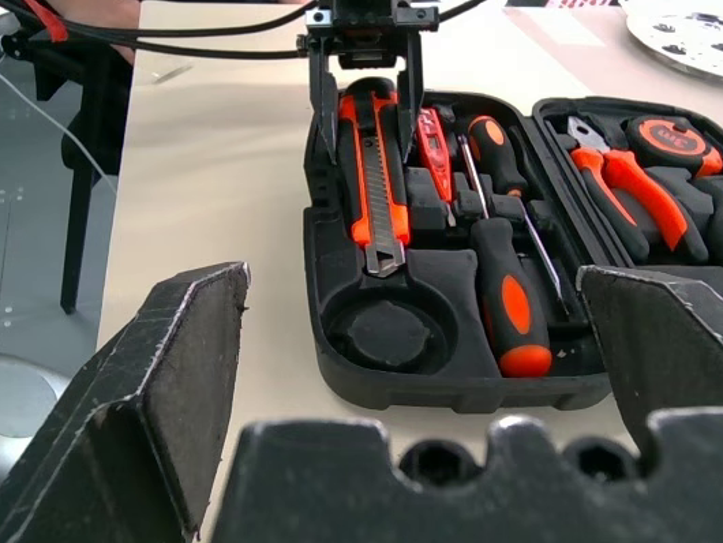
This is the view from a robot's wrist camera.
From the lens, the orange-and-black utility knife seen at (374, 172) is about 297 mm away.
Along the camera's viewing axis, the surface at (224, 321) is 88 mm out.
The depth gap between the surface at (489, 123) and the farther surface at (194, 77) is 79 mm.
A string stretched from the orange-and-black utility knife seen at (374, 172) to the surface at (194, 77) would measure 230 mm.
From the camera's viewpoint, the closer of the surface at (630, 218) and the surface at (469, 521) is the surface at (469, 521).
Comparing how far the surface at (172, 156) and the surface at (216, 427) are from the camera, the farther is the surface at (172, 156).
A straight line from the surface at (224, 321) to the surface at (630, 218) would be 269 mm long.
